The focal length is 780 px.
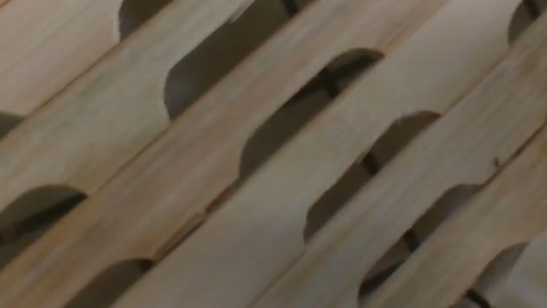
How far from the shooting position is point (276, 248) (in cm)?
12.8

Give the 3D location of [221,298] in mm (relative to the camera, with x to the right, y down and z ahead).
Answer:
(-8, 23, 125)

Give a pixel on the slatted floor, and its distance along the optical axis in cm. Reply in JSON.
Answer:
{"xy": [214, 197], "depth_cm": 12.8}

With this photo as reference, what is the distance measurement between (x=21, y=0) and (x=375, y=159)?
6.4 cm

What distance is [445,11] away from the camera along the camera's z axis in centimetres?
14.0

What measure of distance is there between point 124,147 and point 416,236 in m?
0.052

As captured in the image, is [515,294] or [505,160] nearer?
[515,294]

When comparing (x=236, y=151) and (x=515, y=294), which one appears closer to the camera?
(x=515, y=294)

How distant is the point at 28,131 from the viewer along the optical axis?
12.3 cm

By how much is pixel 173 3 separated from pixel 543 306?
2.94 inches

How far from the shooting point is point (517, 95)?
0.461ft

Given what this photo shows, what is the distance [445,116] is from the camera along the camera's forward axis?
13.7 centimetres

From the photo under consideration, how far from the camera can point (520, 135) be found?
5.50 inches

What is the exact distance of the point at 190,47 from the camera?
0.130 m

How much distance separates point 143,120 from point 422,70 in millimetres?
50

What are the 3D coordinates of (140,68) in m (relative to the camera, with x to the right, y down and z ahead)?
(-0.022, -0.014, 0.127)

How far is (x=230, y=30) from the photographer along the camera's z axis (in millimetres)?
134
